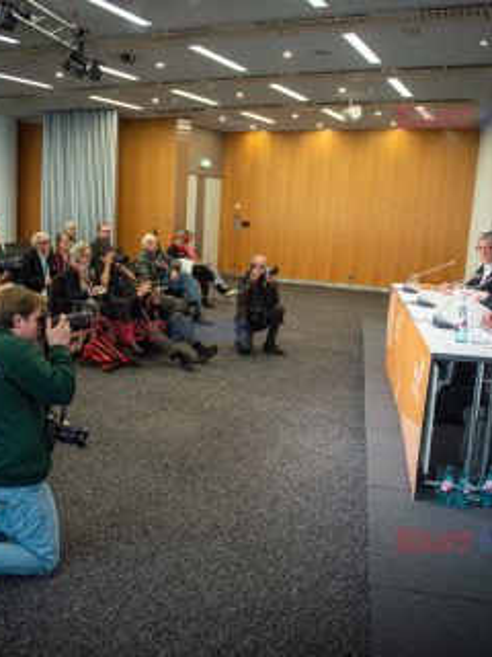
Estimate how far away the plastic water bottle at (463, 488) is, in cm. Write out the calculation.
Opposite edges: (464, 468), (461, 507)
Actual size ≈ 21.7 cm
Size in pixels = √((464 - 461)² + (507 - 468)²) = 39 px
Focal length ≈ 600 px
Distance from the camera = focal length × actual size / size in pixels = 600 × 21.7 / 39 = 333.8 cm
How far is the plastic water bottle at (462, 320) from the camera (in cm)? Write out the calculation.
Opposite edges: (462, 298), (461, 343)
Actual size ≈ 28.2 cm
Size in pixels = √((462 - 461)² + (343 - 298)²) = 45 px
Distance from the camera = focal length × actual size / size in pixels = 600 × 28.2 / 45 = 376.0 cm
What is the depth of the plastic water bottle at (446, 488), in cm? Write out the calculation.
Opposite edges: (449, 465), (446, 506)
Actual size ≈ 22.7 cm
Size in pixels = √((449 - 446)² + (506 - 465)²) = 41 px
Distance from the camera = focal length × actual size / size in pixels = 600 × 22.7 / 41 = 332.2 cm
